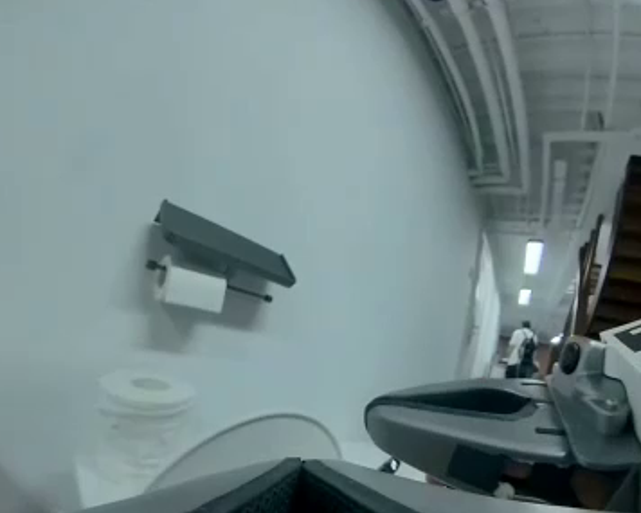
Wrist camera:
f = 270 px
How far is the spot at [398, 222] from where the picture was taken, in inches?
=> 46 in.
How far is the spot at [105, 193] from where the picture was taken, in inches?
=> 14 in.
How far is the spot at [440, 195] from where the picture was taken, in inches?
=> 64 in.
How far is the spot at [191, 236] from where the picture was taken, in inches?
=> 16 in.
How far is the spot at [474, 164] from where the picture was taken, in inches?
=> 88 in.
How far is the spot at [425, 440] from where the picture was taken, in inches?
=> 4 in.
